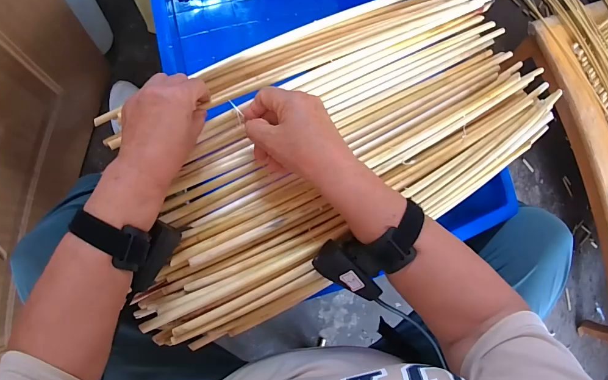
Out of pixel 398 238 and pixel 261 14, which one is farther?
pixel 261 14

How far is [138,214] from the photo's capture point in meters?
0.276

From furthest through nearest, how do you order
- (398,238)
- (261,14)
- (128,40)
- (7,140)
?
(128,40)
(261,14)
(7,140)
(398,238)

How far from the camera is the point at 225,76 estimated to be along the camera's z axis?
1.249 feet

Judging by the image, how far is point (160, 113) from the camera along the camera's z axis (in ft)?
0.950

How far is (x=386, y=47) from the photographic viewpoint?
0.427 metres

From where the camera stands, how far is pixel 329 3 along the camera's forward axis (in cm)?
61.6

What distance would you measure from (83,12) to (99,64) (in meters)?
0.133

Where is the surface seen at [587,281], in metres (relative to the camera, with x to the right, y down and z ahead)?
(0.913, 0.328, 0.923)

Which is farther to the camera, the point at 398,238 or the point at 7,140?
the point at 7,140

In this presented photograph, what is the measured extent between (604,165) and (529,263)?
1.768 feet

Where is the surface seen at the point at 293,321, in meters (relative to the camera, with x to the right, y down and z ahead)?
(-0.019, 0.286, 0.778)

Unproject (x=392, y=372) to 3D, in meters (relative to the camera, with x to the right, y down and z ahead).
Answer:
(0.073, 0.148, 0.271)

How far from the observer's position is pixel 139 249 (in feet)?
0.925

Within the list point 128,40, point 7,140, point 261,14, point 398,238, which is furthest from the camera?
point 128,40

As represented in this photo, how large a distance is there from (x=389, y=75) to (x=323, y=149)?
0.187 m

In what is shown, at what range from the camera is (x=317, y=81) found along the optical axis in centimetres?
40.6

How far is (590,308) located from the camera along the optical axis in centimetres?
91.6

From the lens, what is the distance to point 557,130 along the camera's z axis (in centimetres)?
91.4

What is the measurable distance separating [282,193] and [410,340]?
250 mm

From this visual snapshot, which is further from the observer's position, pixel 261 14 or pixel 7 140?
pixel 261 14

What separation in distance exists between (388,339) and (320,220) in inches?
8.37

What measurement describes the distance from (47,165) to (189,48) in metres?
0.341
